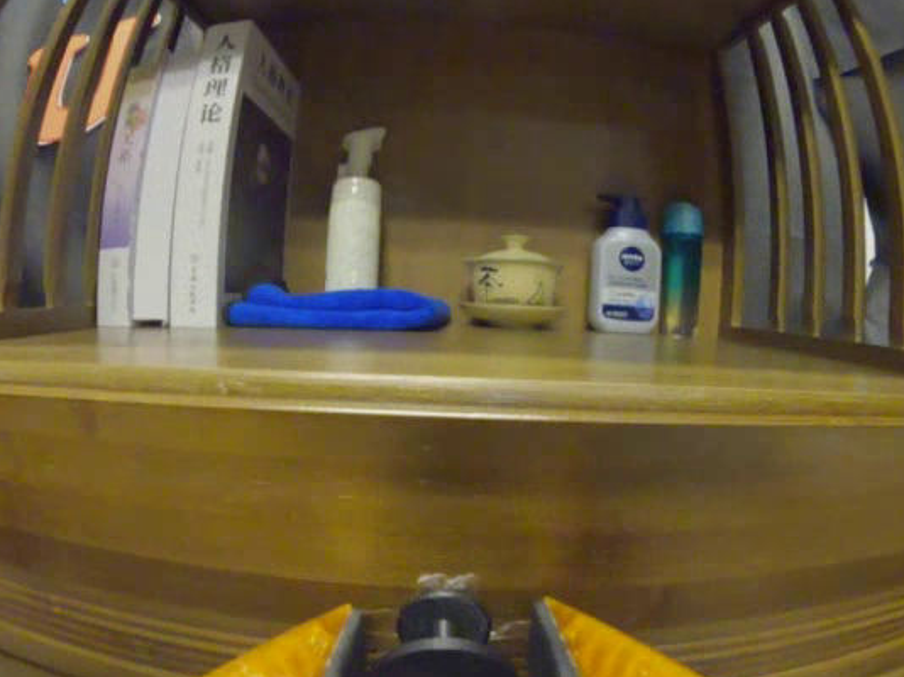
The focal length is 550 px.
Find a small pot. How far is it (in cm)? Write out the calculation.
Location: (512, 275)
Edge pixels: (469, 269), (559, 269)
Size in the image = 559 - 469 = 90 px
Physical size ≈ 7.0 cm
Depth = focal length × physical size / size in the image = 550 × 7.0 / 90 = 42.8 cm
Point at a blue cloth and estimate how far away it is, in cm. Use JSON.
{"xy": [271, 308], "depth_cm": 33.4}
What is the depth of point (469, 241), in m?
0.469
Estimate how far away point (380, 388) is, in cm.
15.1
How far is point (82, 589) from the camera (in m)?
0.155
